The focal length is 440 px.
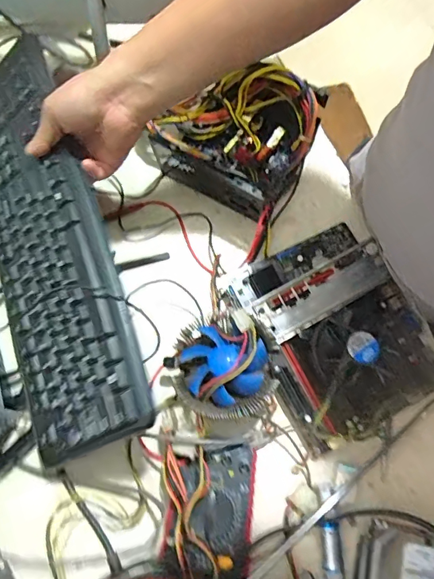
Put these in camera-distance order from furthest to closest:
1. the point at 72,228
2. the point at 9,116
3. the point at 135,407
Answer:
1. the point at 9,116
2. the point at 72,228
3. the point at 135,407

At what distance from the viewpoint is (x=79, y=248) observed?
0.40 metres

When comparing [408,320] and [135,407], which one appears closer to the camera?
[135,407]

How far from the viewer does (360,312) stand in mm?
462

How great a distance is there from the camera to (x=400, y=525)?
393 millimetres

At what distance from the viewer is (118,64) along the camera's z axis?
14.63 inches

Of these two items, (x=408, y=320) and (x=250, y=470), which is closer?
(x=250, y=470)

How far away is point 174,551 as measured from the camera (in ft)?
1.27

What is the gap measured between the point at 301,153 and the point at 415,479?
1.255 ft

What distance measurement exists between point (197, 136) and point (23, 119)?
0.20 meters

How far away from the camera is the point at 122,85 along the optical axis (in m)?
0.38

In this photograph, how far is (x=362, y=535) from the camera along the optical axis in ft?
1.37

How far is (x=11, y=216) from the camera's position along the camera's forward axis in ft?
1.50

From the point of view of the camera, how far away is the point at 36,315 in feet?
1.39

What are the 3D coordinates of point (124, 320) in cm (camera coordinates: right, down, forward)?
(-7.9, 2.7, 37.6)

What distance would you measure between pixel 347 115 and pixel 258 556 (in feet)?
3.17

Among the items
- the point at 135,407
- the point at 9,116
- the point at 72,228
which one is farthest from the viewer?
the point at 9,116

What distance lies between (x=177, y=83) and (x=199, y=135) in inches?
6.89

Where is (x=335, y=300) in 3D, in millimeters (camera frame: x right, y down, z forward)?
(126, 12, 464)

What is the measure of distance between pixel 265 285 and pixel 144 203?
182 millimetres

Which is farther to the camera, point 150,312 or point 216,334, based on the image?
point 150,312

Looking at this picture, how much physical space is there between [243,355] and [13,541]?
285mm

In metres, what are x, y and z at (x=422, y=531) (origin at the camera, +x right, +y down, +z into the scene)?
(0.186, 0.219, 0.396)
